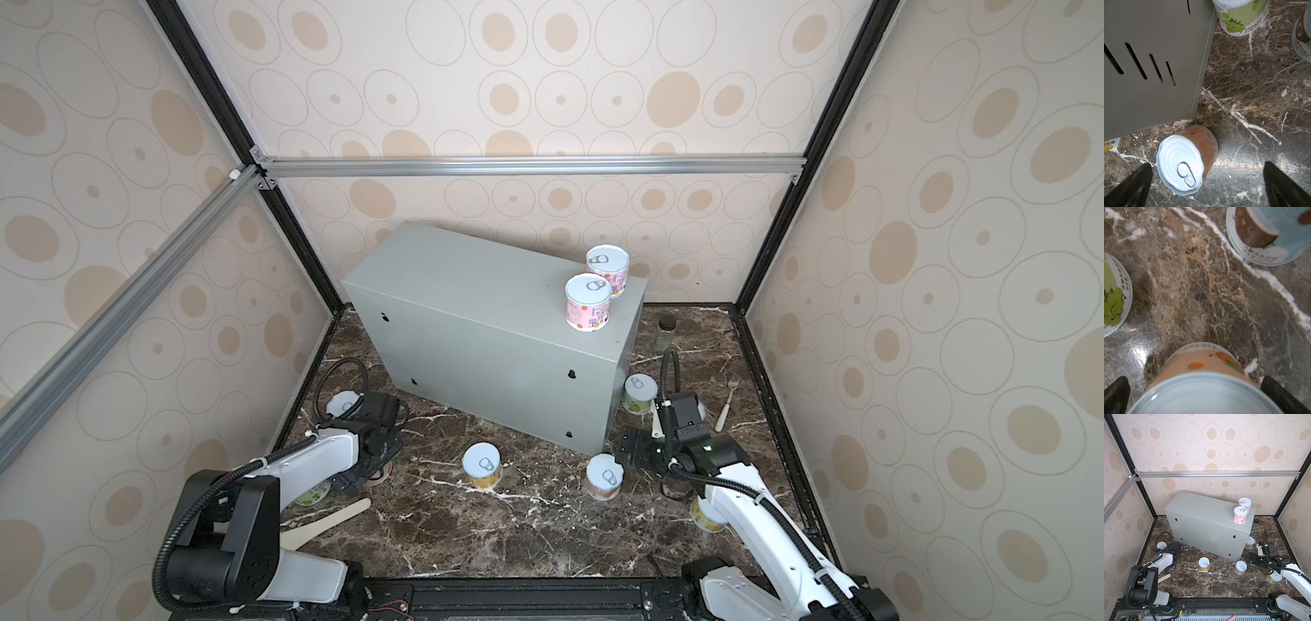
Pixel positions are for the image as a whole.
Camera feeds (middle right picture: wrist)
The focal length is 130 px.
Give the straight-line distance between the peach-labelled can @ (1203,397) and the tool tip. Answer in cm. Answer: The separation between the fingertips and the peach-labelled can @ (1203,397) measures 4.4 centimeters.
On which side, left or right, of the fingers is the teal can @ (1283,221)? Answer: Compared with the jaws, the teal can @ (1283,221) is off to the right.
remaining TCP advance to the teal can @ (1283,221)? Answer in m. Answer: The axial distance from the jaws to the teal can @ (1283,221) is 0.019 meters.
